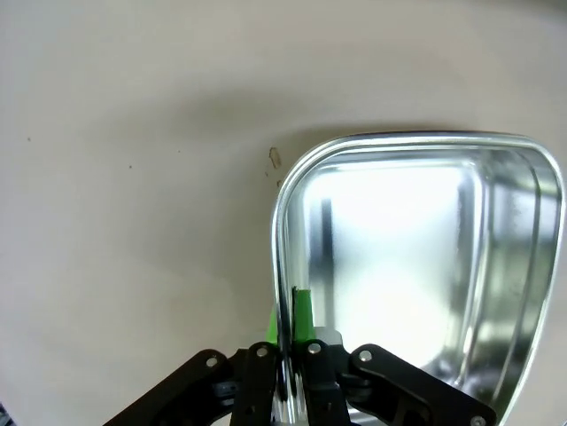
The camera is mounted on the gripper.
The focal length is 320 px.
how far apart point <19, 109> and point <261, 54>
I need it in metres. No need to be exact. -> ~0.15 metres
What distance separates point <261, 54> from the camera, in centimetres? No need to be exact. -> ~14 centimetres
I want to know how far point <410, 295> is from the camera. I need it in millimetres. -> ~157 millimetres
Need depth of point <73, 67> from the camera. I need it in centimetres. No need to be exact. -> ~13 centimetres
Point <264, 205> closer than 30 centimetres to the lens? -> Yes
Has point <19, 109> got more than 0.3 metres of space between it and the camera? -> No
